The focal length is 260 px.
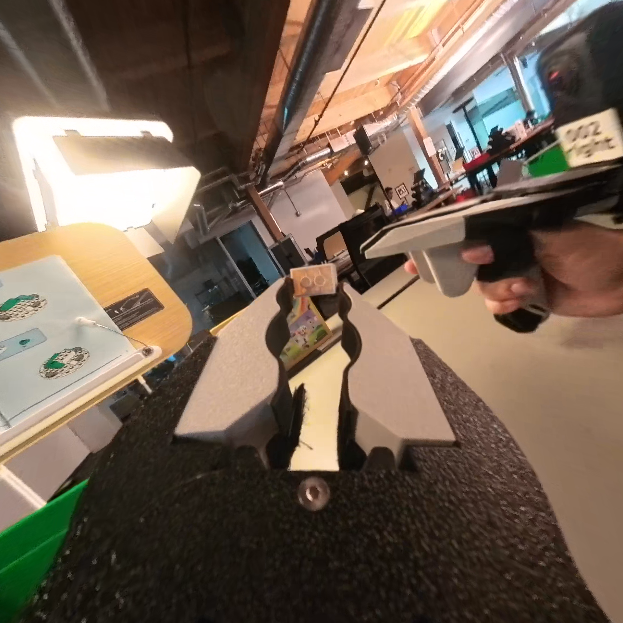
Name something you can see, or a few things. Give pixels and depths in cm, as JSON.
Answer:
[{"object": "wooden stand", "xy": [101, 269], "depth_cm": 36.1}, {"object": "small pale brick", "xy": [313, 282], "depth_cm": 13.8}]

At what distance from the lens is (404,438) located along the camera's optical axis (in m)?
0.06

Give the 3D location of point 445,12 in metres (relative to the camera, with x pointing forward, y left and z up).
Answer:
(4.833, -2.487, 5.529)

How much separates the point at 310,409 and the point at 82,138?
47.6cm

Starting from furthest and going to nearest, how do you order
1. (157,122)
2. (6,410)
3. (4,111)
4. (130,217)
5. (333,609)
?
1. (4,111)
2. (130,217)
3. (157,122)
4. (6,410)
5. (333,609)

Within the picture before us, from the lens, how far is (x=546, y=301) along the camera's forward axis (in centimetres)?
20.2

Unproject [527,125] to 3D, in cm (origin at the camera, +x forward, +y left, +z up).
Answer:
(401.3, -331.5, 286.2)

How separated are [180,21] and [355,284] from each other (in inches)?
119.28

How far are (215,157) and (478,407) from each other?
18.320ft

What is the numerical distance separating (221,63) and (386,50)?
3.52 metres

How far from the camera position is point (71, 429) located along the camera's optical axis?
12.910 ft

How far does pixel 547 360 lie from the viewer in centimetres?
20.6

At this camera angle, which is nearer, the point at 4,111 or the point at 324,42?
the point at 4,111

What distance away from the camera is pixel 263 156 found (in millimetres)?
4692

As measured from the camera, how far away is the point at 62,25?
1.60m

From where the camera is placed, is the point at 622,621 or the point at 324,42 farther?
the point at 324,42

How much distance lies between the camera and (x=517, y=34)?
4.67m

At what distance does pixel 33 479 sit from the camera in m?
2.98
